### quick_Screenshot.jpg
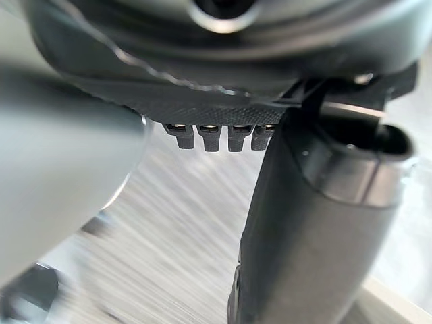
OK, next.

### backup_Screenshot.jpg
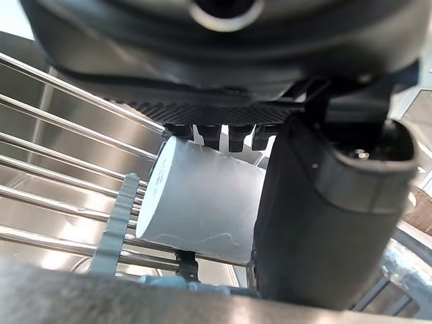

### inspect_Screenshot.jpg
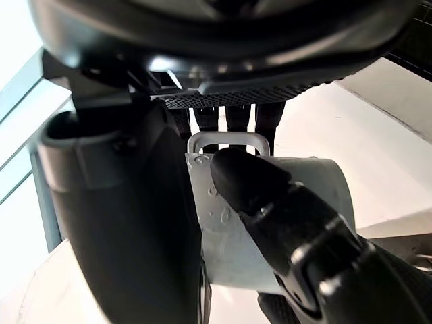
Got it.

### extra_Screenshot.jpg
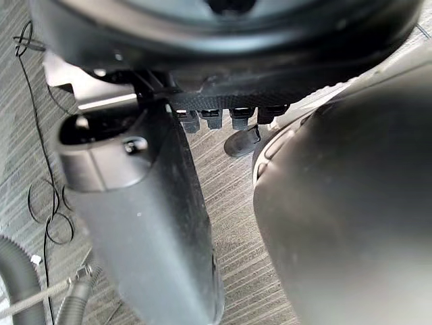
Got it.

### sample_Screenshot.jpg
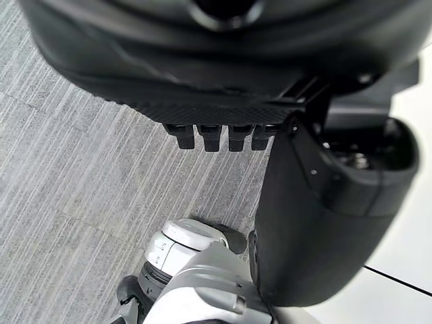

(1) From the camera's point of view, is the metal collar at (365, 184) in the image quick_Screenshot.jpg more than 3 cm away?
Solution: yes
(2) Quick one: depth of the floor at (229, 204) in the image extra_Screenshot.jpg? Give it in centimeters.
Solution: around 61.1 cm
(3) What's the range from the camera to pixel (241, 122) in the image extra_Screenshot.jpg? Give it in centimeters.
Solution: around 13.6 cm
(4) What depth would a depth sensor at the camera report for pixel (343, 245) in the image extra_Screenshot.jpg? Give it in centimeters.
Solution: around 8.3 cm
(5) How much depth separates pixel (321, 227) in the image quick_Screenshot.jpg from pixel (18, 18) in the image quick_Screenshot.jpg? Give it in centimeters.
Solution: around 5.3 cm
